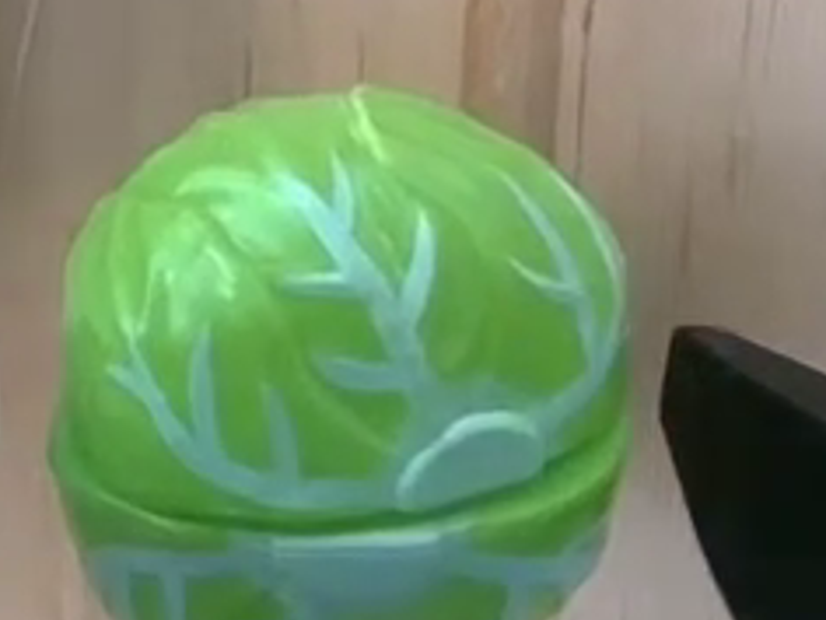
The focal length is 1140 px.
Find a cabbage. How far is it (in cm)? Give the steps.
Position in the image: (344, 383)
Opposite edges: (60, 378), (623, 404)
Apparent size = sqrt((623 - 60)**2 + (404 - 378)**2) = 564 px
Actual size ~ 4.1 cm
Distance = focal length * actual size / apparent size = 1140 * 4.1 / 564 = 8.3 cm
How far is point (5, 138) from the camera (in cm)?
11.7
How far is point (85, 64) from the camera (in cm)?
11.5
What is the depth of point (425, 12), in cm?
11.0
